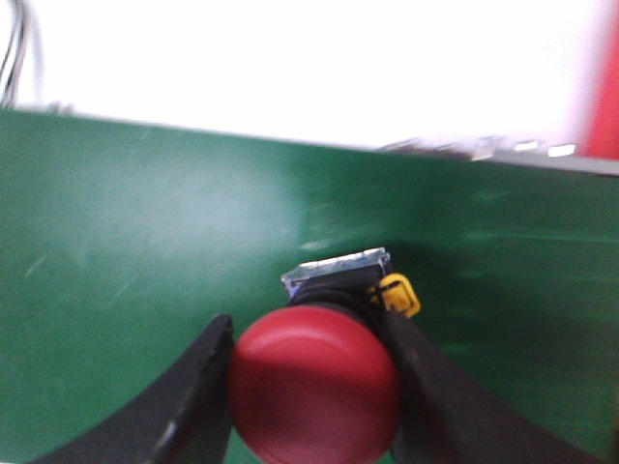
Q: When you look at this photo, can you tell me which of the two, the point at (x=221, y=41) or the point at (x=611, y=252), is positioned farther away from the camera that took it?
A: The point at (x=221, y=41)
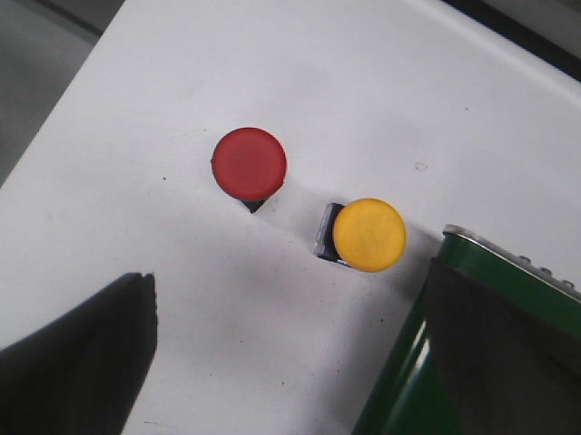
Q: When you look at this photo, can you tell me which of the two, the point at (x=123, y=323) or the point at (x=254, y=291), is positioned farther away from the camera that took it?
A: The point at (x=254, y=291)
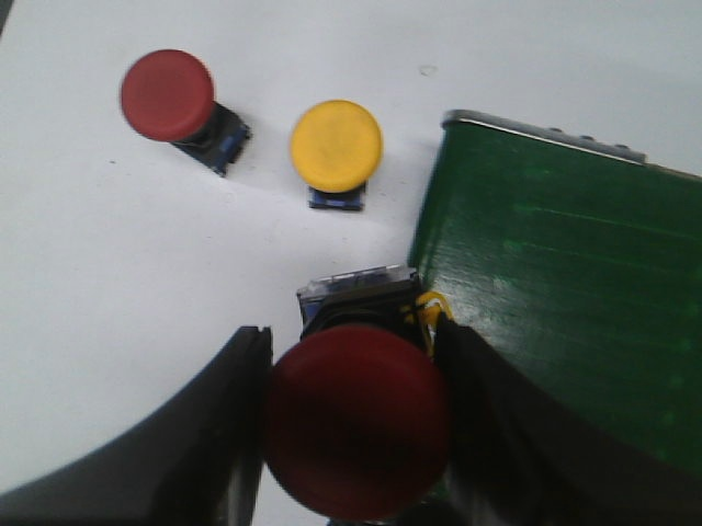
Q: When you look at this photo, can you tell me which of the two, the point at (x=257, y=414) or the point at (x=206, y=130), is positioned farther away from the camera that took it?
A: The point at (x=206, y=130)
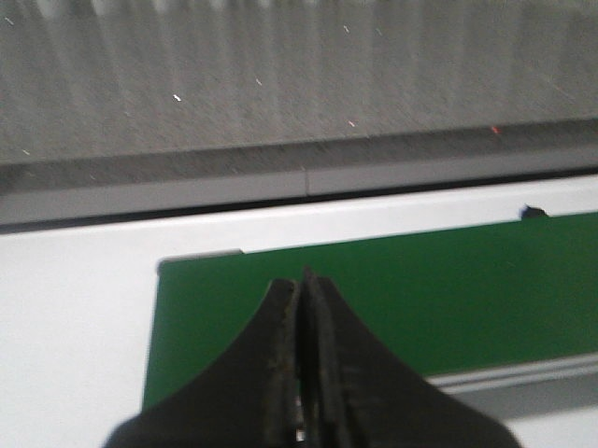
Q: When you look at this photo, can you tell me which of the two, the point at (x=498, y=163) or the point at (x=203, y=402), is positioned farther away from the camera that took it?
A: The point at (x=498, y=163)
